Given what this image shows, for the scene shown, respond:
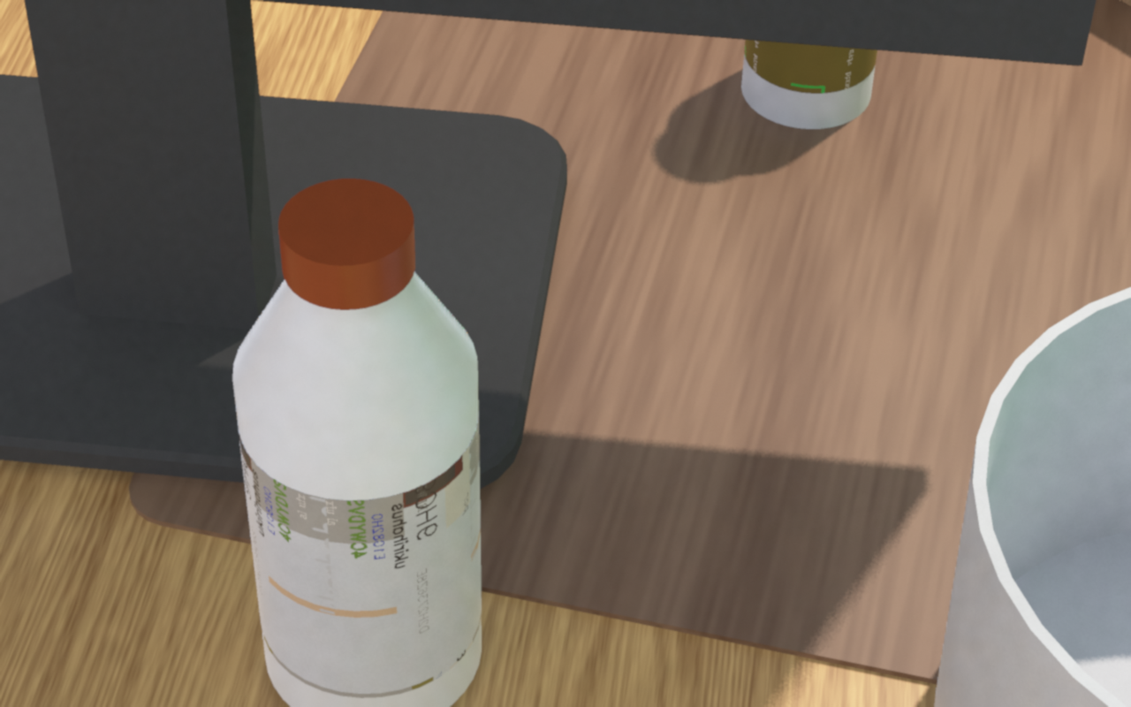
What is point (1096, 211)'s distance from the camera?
2.443ft

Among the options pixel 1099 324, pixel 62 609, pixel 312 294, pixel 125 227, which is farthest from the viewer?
pixel 125 227

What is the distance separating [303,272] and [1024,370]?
17.8cm

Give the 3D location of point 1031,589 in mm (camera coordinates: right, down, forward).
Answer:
(127, 64, 621)

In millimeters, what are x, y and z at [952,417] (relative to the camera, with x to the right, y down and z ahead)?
(114, 19, 674)

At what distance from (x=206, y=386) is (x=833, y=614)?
0.633ft

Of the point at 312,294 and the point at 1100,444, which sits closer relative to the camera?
the point at 312,294

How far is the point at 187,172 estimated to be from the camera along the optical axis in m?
0.643

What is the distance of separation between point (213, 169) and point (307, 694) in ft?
0.505

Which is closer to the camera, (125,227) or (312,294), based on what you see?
(312,294)

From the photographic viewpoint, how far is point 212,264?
66.6 centimetres

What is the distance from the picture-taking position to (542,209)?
2.379ft

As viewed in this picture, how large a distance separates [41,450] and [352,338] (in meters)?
0.175

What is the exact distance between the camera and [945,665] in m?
0.567

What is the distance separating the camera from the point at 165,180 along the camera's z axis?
646mm

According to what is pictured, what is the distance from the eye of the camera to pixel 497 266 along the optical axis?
2.313 ft

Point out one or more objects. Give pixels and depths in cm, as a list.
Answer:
- bottle (361, 462): 51.8 cm

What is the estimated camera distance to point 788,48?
29.66 inches
